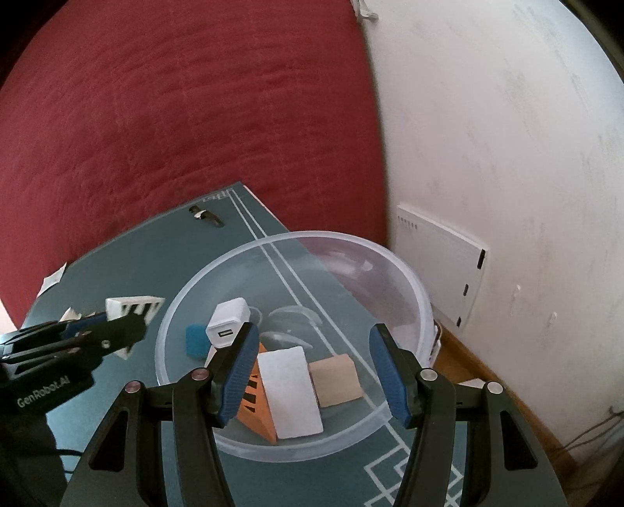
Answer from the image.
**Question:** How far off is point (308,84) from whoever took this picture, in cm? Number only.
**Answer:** 56.7

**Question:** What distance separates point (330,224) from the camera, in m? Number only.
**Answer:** 0.823

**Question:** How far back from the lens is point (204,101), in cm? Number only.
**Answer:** 48.2

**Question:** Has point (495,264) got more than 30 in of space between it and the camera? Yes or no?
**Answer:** No.

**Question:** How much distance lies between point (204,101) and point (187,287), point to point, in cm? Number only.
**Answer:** 54.6

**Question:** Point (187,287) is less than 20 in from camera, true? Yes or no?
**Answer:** Yes.

